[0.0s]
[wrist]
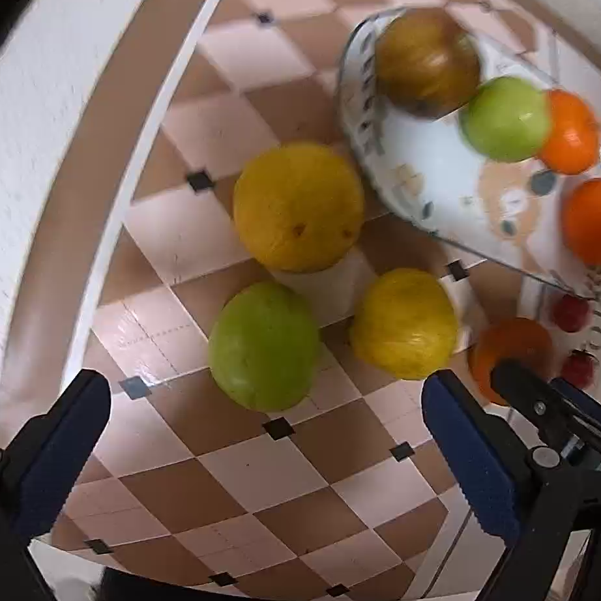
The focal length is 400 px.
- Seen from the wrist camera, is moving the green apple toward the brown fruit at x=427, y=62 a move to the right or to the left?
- right
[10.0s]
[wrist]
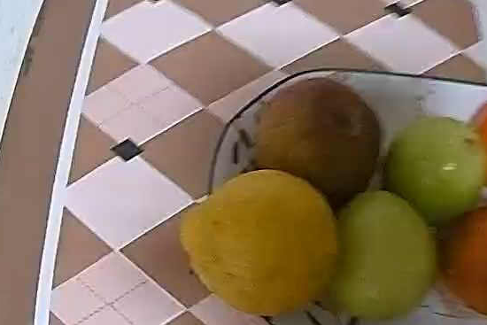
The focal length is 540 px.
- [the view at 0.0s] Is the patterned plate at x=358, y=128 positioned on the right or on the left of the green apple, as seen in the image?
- right
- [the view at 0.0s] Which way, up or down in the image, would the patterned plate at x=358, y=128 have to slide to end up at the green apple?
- down
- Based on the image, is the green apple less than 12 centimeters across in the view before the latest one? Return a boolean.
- true
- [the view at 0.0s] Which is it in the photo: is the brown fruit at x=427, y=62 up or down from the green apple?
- up
